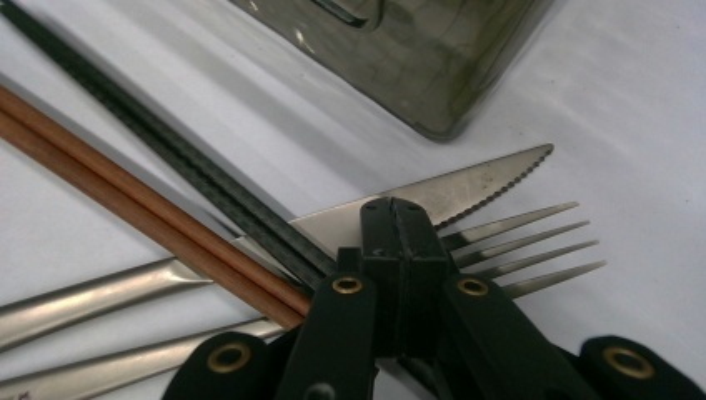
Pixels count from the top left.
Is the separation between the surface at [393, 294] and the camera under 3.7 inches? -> yes
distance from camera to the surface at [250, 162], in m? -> 0.122 meters
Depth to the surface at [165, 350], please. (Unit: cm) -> 10.3 centimeters
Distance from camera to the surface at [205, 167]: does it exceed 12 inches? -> no
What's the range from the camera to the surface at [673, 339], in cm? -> 10.7 centimeters
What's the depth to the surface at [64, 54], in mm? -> 133 millimeters
